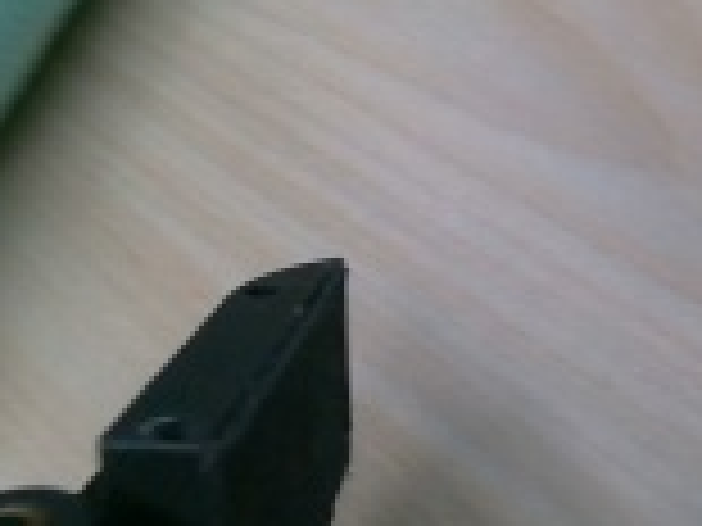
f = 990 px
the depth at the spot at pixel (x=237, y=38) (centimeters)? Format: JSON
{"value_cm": 15.6}
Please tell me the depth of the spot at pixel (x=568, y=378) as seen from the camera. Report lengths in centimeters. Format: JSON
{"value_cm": 11.8}
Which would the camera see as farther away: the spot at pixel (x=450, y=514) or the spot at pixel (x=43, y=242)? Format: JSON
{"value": "spot at pixel (x=43, y=242)"}
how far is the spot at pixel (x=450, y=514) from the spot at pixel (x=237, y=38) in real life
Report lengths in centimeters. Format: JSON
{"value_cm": 8.1}
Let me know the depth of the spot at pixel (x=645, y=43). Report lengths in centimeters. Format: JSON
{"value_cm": 13.9}
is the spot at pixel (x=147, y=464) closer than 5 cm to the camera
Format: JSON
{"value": false}
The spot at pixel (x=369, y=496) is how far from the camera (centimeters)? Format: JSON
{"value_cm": 11.7}
